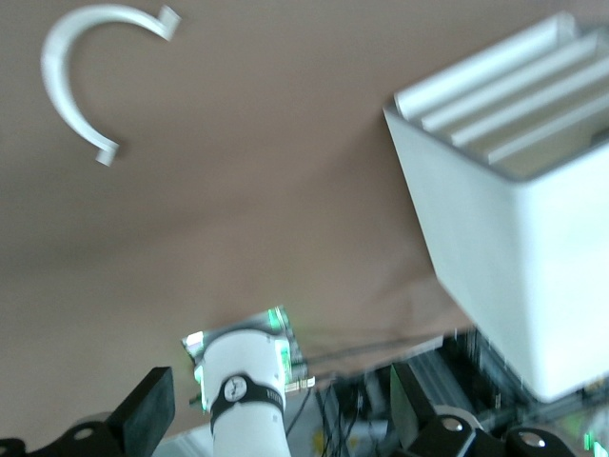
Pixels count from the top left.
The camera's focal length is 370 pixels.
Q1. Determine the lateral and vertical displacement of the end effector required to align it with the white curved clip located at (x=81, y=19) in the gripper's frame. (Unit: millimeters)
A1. 234 millimeters to the left, 271 millimeters up.

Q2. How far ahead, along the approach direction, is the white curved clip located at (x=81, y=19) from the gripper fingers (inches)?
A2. 10.0 inches.

